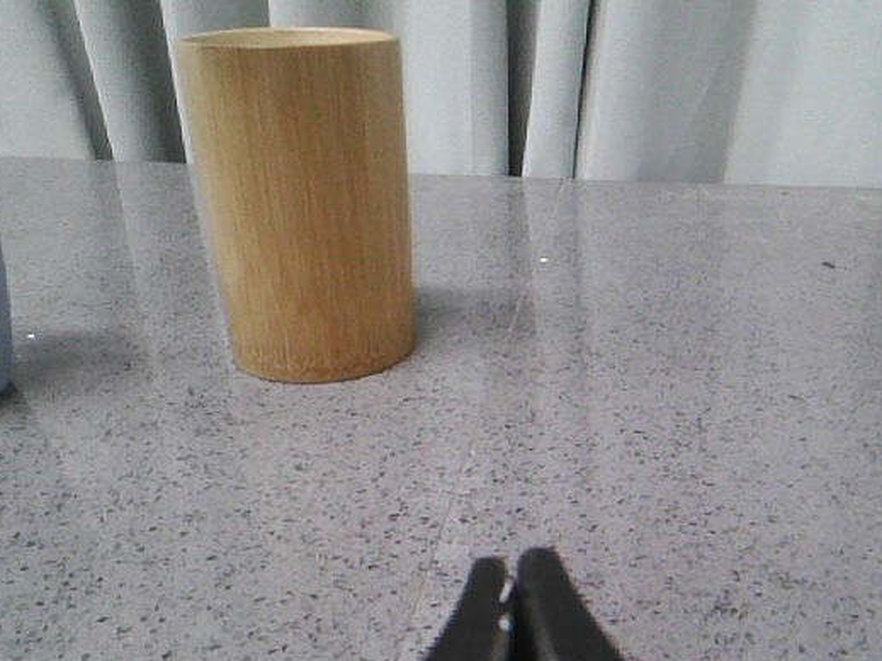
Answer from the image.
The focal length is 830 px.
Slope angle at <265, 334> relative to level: 87 degrees
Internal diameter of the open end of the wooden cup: 75 mm
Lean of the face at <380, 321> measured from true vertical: 0 degrees
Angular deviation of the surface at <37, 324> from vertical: 90 degrees
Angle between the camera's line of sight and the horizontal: 23 degrees
